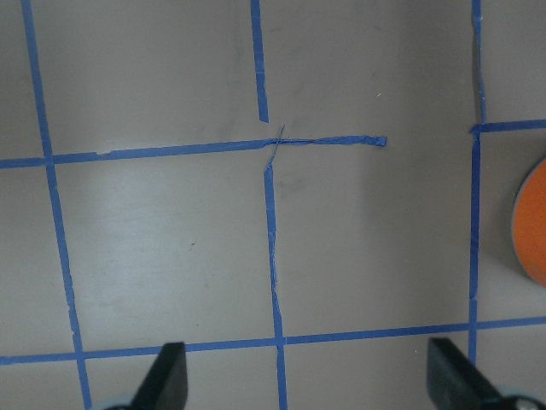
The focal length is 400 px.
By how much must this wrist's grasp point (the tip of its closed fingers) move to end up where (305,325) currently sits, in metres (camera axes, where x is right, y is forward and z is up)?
(0.026, 0.329, -0.091)

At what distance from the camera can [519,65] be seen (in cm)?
44.0

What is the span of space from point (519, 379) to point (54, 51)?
2.244 ft

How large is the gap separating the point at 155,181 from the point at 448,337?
1.328 feet

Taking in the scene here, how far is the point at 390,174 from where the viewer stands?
459mm

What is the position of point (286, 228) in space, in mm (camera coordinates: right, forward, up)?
(13, 467, -28)

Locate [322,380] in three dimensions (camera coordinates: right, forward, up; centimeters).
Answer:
(6.0, 50.2, -22.2)

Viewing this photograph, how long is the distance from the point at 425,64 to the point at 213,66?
23.3 centimetres

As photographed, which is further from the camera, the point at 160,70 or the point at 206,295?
the point at 206,295

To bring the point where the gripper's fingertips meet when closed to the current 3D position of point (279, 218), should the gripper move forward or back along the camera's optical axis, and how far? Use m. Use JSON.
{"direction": "forward", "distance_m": 0.305}

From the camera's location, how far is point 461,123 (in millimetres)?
450

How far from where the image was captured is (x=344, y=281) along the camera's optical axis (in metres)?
0.480

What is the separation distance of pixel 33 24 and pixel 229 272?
1.137 ft

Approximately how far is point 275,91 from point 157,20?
14.6 centimetres

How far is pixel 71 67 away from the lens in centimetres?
43.2

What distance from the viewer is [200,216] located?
0.463 metres

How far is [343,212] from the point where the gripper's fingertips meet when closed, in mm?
317

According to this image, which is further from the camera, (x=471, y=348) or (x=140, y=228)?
(x=471, y=348)

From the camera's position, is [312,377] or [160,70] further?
[312,377]

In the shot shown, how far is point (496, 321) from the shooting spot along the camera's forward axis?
49.3cm

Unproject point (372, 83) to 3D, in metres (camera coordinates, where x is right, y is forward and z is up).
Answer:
(0.108, 0.441, 0.135)

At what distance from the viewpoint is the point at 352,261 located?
1.562 ft

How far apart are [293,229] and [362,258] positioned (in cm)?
9.0

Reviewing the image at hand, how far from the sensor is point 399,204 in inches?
18.31

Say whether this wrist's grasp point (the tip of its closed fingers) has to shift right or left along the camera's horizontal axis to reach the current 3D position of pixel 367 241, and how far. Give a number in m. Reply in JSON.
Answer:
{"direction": "right", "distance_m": 0.098}
